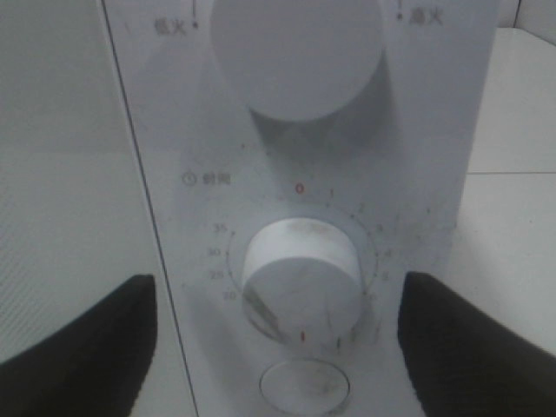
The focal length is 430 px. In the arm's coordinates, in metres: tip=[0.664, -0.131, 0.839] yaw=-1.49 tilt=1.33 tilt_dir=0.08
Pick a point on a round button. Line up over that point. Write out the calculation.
Round button: pixel (303, 386)
Where the gripper would land: (278, 336)
Error right in the picture: about 0.010 m
Error up in the picture: about 0.016 m, after correcting for the viewing angle (in raw pixels, the point is below the landing spot)
Picture right, in the arm's axes = (cos(yaw), sin(yaw)) = (cos(-1.49), sin(-1.49)) = (0.081, -0.997)
Picture up, in the arm's axes = (-sin(yaw), cos(yaw)) = (0.997, 0.081)
Move = error right * picture right + error up * picture up = 0.010 * (0.081, -0.997) + 0.016 * (0.997, 0.081) = (0.017, -0.009) m
Goal = tip + move = (0.664, -0.131) + (0.017, -0.009) = (0.681, -0.140) m
Distance to move = sqrt(0.017^2 + (-0.009)^2) = 0.019 m
Lined up before the move (within 0.02 m)? 0.019 < 0.02, so yes
